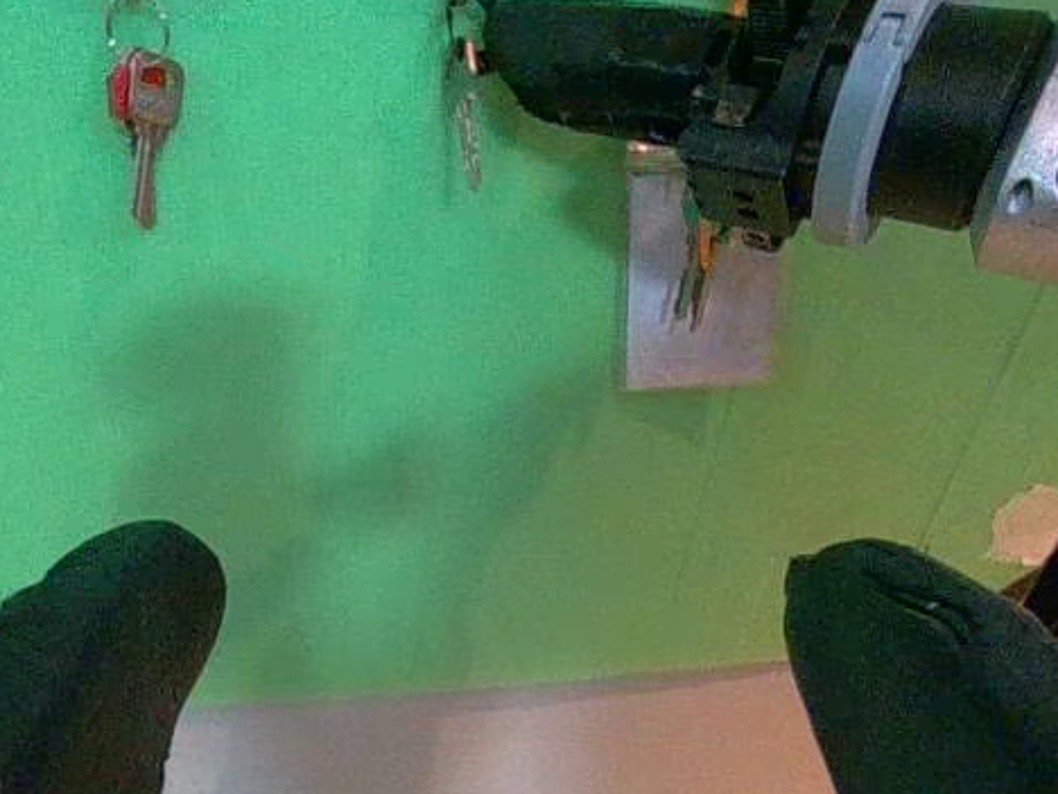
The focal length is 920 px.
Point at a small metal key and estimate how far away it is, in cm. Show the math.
Pixel: (145, 84)
Opposite edges: (133, 201), (149, 52)
Size in pixels = sqrt((149 - 133)^2 + (201 - 52)^2) = 150 px
Actual size ≈ 4.2 cm
Depth = focal length * actual size / size in pixels = 920 * 4.2 / 150 = 25.8 cm
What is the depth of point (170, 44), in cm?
25.1
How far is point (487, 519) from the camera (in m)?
0.373
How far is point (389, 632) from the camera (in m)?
0.402
